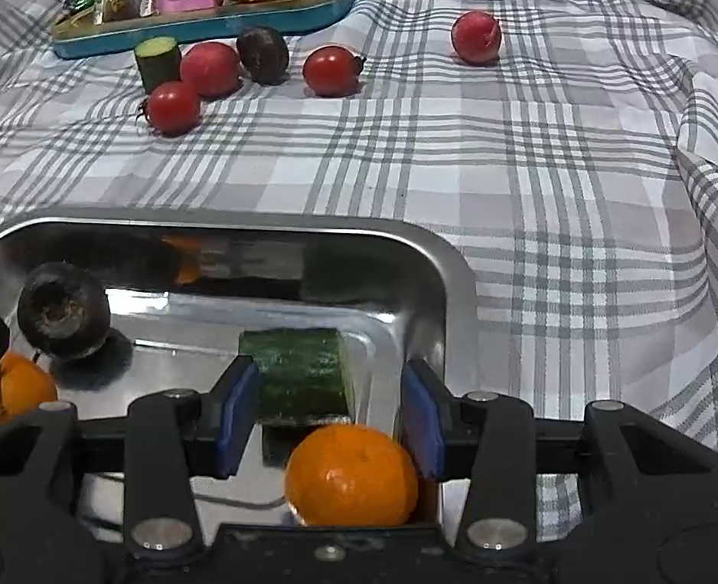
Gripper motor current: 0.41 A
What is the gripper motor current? 0.41 A
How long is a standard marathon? About 42.2 kilometres
What distance separates the dark round fruit at (63, 310) from the camera? Approximately 22.8 centimetres.
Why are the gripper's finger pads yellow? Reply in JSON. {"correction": "The finger pads are blue, not yellow."}
What is the depth value of the spot at pixel (4, 148)? Approximately 34.9 centimetres.
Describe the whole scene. A black gripper with blue pads reaches over a metal tray holding orange citrus fruit, a piece of green cucumber and a dark round fruit. Behind the tray, small red and dark produce and another cucumber piece lie on a grey and white checked cloth. Part of a blue-green tray with colourful items shows at the top.
Estimate, in the real 3D scene, the distance from the steel tray at (442, 280) to the dark round fruit at (63, 310). Approximately 16.2 centimetres.
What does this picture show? A black two-fingered gripper is over a shiny metal tray of produce on a checked cloth, with more produce lying behind it.
